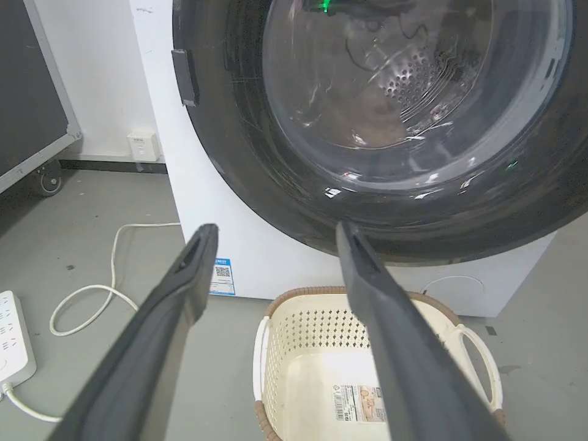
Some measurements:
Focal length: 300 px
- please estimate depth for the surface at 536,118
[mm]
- Approximately 333 mm.
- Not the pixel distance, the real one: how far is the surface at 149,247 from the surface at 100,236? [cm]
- Approximately 17.4 cm.
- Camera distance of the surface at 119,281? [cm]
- Approximately 69.9 cm.
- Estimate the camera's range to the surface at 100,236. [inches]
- Approximately 32.7 in.
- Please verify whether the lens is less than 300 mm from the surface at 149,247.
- No.
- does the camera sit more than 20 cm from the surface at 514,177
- Yes.
